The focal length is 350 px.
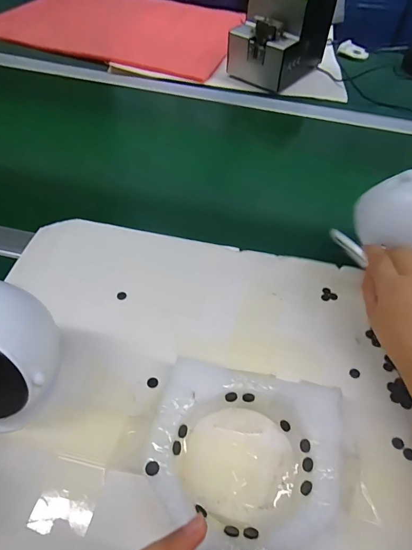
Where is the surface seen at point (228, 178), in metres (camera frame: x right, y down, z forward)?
(0.075, -0.320, 1.198)

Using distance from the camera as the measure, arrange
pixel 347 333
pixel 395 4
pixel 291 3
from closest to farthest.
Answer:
pixel 347 333 < pixel 291 3 < pixel 395 4

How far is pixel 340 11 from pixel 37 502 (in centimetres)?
117.7

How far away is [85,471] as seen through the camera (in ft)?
0.918

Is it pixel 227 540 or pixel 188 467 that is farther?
pixel 188 467

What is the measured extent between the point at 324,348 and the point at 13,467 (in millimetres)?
300

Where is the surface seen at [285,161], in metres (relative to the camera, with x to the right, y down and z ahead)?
(0.257, -0.363, 1.151)

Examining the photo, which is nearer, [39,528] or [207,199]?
[39,528]

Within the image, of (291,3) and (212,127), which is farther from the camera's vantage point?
(212,127)

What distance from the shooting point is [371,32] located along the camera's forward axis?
95.2 centimetres

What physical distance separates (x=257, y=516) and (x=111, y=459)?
0.410 feet

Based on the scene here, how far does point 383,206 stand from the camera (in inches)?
13.72

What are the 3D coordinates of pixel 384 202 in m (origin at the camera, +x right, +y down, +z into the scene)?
(0.176, -0.070, 0.347)

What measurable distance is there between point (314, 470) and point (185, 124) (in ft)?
3.516

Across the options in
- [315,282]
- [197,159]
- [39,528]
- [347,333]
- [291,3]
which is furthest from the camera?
[197,159]

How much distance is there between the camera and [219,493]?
275mm

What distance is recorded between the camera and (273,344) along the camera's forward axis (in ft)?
1.227

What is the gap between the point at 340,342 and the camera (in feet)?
1.191

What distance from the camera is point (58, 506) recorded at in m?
0.266

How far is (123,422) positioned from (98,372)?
0.054 metres

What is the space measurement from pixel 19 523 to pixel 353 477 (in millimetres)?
265

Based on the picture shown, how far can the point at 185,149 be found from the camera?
1157 mm

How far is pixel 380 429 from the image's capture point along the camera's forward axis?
1.025 feet
